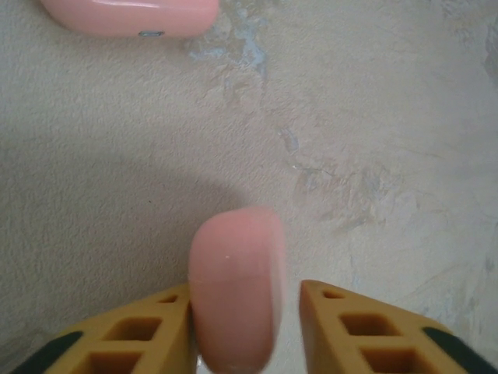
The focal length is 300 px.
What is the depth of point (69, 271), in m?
0.092
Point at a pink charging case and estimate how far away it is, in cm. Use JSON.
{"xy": [180, 19], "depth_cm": 10.3}
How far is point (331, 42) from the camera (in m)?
0.176
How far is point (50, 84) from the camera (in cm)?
9.3
